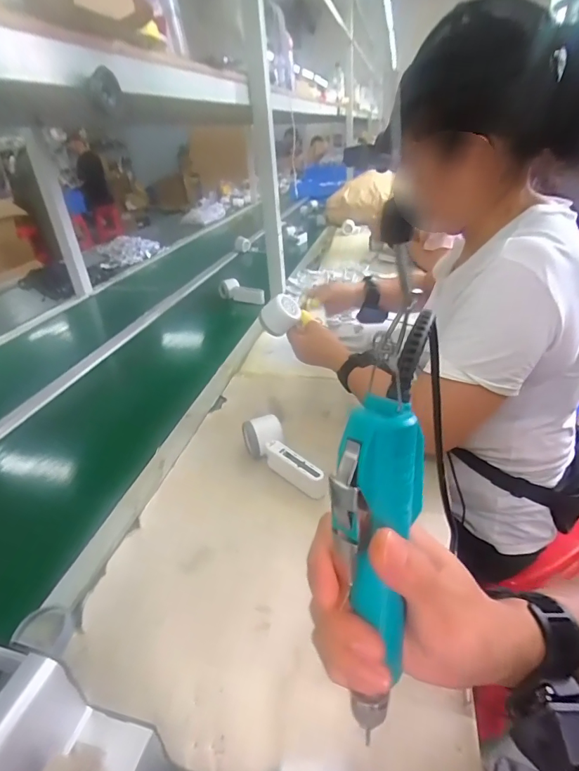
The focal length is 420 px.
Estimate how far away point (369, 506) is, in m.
0.200
